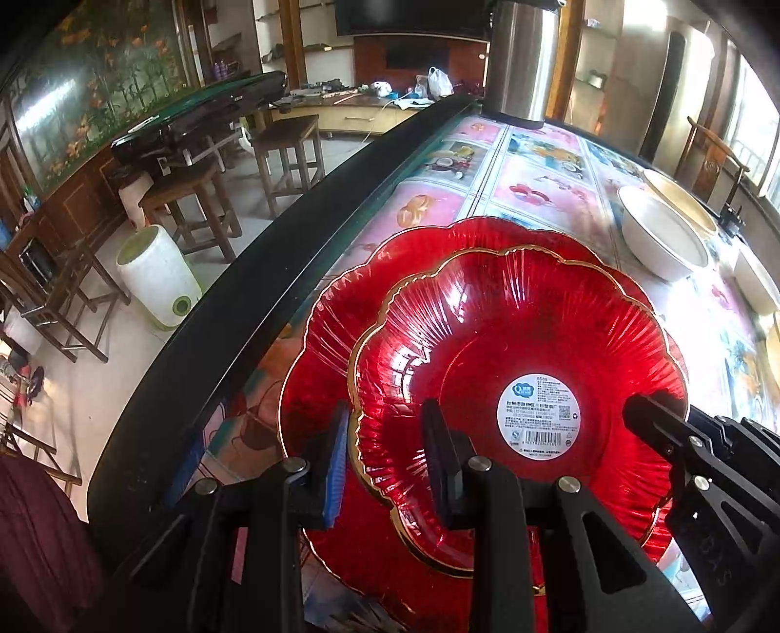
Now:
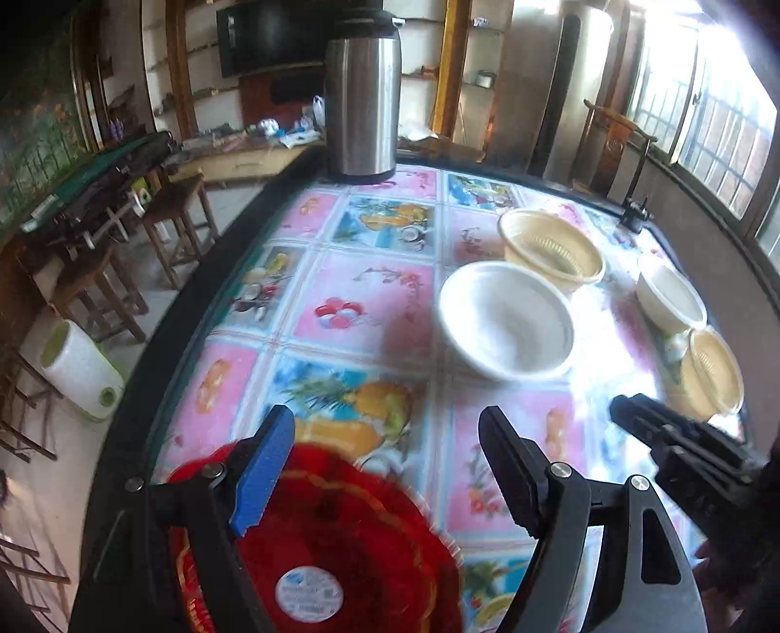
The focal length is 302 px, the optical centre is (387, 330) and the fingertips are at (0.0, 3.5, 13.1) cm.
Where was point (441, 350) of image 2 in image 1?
[614, 244]
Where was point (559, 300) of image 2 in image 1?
[698, 238]
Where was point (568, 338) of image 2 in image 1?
[705, 263]
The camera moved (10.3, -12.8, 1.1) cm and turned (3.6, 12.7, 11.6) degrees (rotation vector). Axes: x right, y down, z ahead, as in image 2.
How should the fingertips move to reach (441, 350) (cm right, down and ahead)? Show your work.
In image 1: (614, 244)
Lens distortion: too large to triangulate
Estimated depth ~ 26.7 cm
Right of the camera = (x - centre x) * depth / focal length = (441 - 387) * 26.7 / 302 = 4.8 cm
Down from the camera = (y - centre y) * depth / focal length = (350 - 330) * 26.7 / 302 = 1.8 cm
Offset = (right, down, depth) - fingertips = (4.8, 1.8, 26.7) - (0.0, 3.5, 13.1) = (4.8, -1.7, 13.6) cm
Between the fingers? no
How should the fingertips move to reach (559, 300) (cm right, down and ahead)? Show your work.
In image 1: (698, 238)
Lens distortion: too large to triangulate
Estimated depth ~ 25.1 cm
Right of the camera ~ 16.3 cm
Down from the camera ~ -2.9 cm
Offset = (right, down, depth) - fingertips = (16.3, -2.9, 25.1) - (0.0, 3.5, 13.1) = (16.3, -6.4, 12.0) cm
Between the fingers? no
